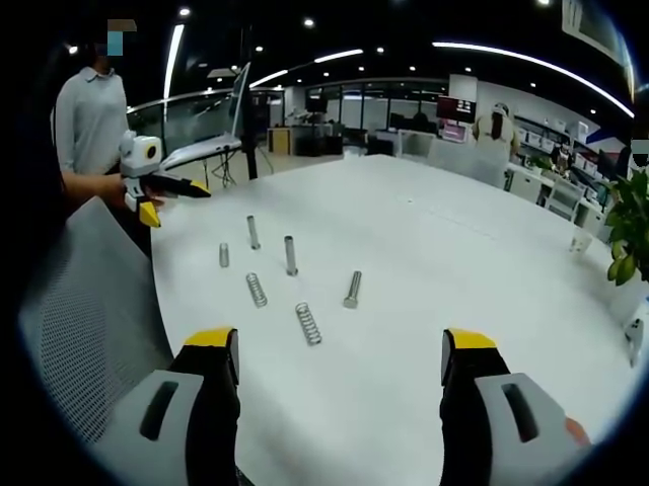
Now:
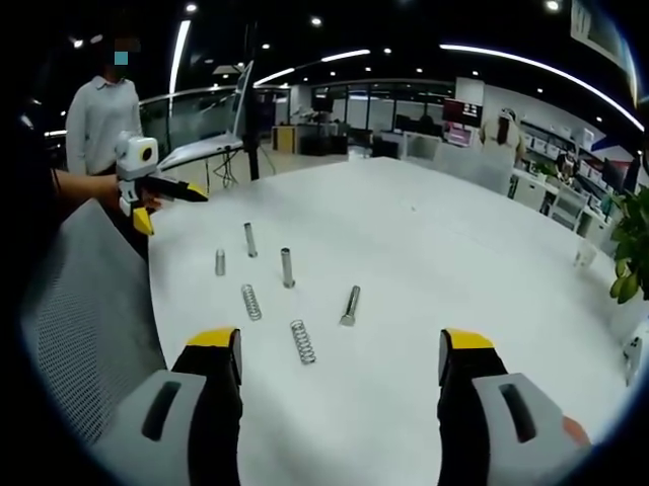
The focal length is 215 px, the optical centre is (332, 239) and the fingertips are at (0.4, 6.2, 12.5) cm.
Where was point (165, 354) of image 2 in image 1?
[171, 345]
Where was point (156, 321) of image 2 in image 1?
[161, 314]
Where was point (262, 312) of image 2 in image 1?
[267, 298]
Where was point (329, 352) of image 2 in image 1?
[334, 333]
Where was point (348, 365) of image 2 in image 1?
[353, 344]
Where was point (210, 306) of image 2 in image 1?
[215, 297]
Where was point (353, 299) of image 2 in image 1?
[355, 283]
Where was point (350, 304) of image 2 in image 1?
[352, 287]
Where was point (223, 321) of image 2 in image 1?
[226, 313]
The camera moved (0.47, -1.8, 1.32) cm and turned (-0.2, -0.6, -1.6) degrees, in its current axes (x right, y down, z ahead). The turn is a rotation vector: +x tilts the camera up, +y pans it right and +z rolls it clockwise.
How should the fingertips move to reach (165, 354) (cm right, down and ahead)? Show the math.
Same point in image 1: (171, 345)
Lens distortion: too large to triangulate
Estimated depth ≈ 17.0 cm
Right of the camera ≈ -19.9 cm
Down from the camera ≈ 13.9 cm
Offset = (right, down, depth) − fingertips = (-19.9, 13.9, 17.0) − (0.4, 6.2, 12.5) = (-20.3, 7.7, 4.5) cm
Would closing now pinch that exact spot? no
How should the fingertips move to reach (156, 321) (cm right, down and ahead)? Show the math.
Same point in image 1: (161, 314)
Lens distortion: too large to triangulate
Estimated depth ≈ 20.6 cm
Right of the camera ≈ -24.3 cm
Down from the camera ≈ 11.4 cm
Offset = (right, down, depth) − fingertips = (-24.3, 11.4, 20.6) − (0.4, 6.2, 12.5) = (-24.7, 5.2, 8.1) cm
Would closing now pinch that exact spot? no
